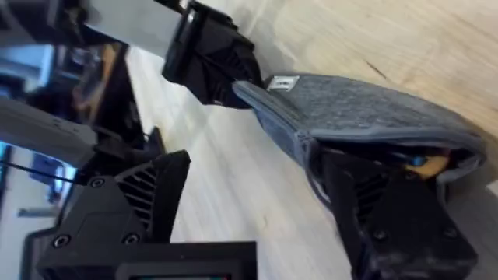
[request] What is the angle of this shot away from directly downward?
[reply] 52 degrees.
